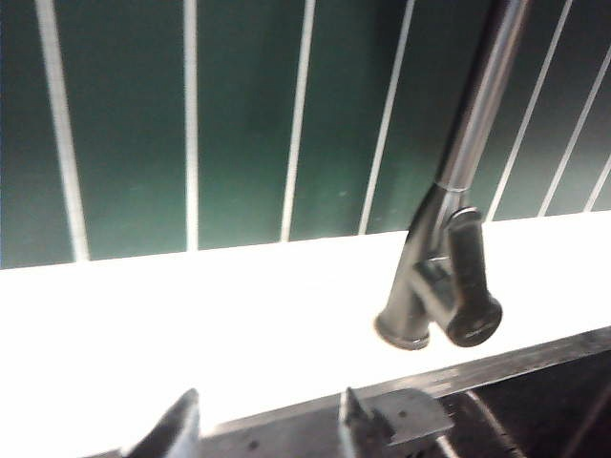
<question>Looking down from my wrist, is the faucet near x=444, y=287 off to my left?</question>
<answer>no</answer>
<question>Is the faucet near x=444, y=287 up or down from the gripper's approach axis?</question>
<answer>It's down.</answer>
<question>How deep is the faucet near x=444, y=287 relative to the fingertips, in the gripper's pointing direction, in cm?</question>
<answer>Estimated 18.3 cm.</answer>
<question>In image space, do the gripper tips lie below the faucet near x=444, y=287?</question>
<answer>Yes.</answer>
